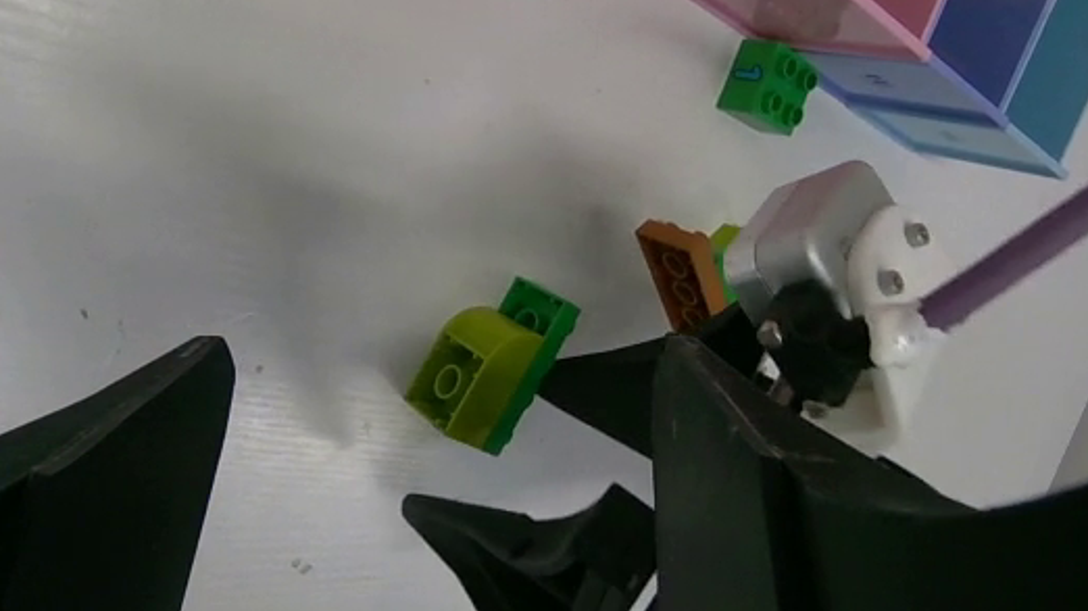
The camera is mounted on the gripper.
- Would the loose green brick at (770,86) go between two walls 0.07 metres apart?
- Yes.
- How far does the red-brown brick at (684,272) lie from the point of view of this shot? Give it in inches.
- It's about 13.6 inches away.
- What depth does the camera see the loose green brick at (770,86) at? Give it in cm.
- I'd say 34.2 centimetres.
